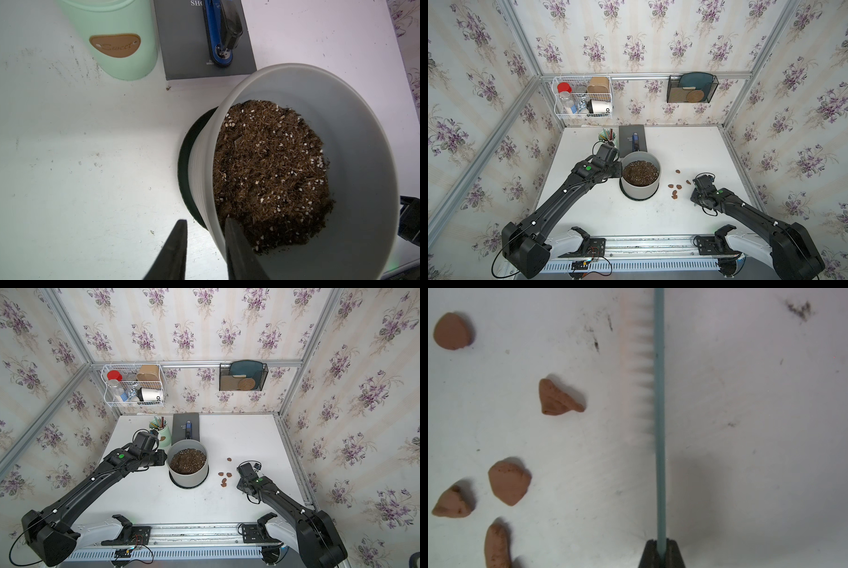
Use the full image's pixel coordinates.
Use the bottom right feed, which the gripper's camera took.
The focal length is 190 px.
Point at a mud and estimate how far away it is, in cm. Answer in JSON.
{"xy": [509, 482], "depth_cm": 11.8}
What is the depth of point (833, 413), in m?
0.092
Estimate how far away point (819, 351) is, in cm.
9.1
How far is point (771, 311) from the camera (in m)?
0.092
